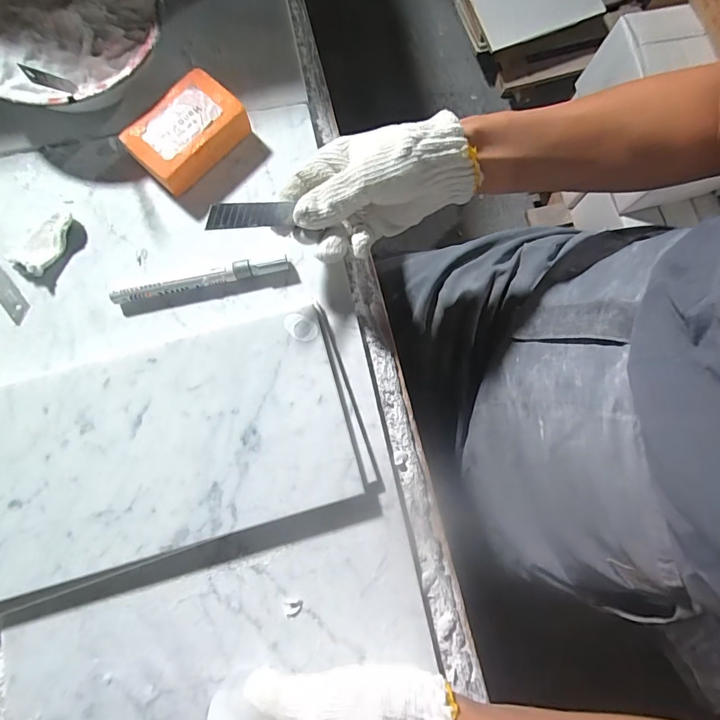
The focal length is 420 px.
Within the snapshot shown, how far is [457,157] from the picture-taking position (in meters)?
0.284

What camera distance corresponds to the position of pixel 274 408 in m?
0.318

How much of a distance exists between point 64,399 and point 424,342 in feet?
1.078

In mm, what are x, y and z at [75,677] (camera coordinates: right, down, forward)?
(-206, 229, 302)

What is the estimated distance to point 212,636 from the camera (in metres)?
0.308

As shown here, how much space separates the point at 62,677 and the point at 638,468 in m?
0.429

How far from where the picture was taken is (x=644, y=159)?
0.971 feet

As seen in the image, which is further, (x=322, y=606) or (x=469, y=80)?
(x=469, y=80)

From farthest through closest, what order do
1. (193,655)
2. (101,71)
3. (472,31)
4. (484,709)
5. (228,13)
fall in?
(472,31) > (228,13) > (101,71) > (193,655) > (484,709)

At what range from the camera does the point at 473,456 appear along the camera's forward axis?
1.386 feet

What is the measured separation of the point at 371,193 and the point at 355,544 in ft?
0.843

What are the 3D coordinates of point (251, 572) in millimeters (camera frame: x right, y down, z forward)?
(-81, 160, 314)

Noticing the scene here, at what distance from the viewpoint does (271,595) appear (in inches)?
12.28

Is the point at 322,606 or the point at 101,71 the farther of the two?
the point at 101,71

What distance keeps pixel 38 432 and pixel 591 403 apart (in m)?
0.403

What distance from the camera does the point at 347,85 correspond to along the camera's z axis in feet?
4.625

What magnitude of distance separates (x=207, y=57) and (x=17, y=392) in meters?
0.339

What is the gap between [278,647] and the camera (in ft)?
0.996

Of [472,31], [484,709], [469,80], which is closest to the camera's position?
[484,709]

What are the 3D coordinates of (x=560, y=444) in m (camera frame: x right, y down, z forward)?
(0.152, 0.064, 0.317)

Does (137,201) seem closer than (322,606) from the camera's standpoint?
No

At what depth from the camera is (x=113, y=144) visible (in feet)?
1.236

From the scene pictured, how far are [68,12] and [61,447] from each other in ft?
1.175
